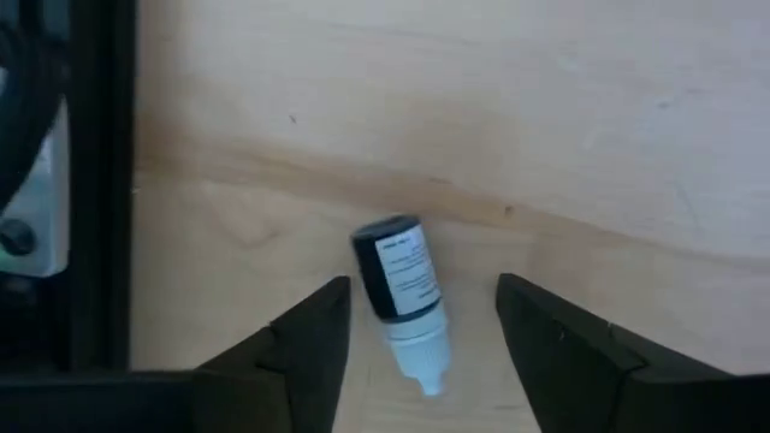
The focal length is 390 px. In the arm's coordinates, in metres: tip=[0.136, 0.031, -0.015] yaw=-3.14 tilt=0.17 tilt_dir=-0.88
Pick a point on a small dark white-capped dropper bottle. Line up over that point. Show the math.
Small dark white-capped dropper bottle: at (403, 300)
Going straight down, the gripper lands at: (424, 288)
Error right in the image ≈ -0.004 m
Error up in the image ≈ 0.004 m
Image right, in the arm's axes = (cos(yaw), sin(yaw)) = (cos(-3.14), sin(-3.14)) = (-1.000, -0.002)
Image up, in the arm's axes = (-sin(yaw), cos(yaw)) = (0.002, -1.000)
Move = error right × image right + error up × image up = -0.004 × (-1.000, -0.002) + 0.004 × (0.002, -1.000) = (0.004, -0.004) m
Goal = tip + move = (0.136, 0.031) + (0.004, -0.004) = (0.140, 0.027) m
Distance to move = √(0.004² + (-0.004)²) = 0.006 m
Lined up already (within 0.02 m)? 0.006 < 0.02, so yes
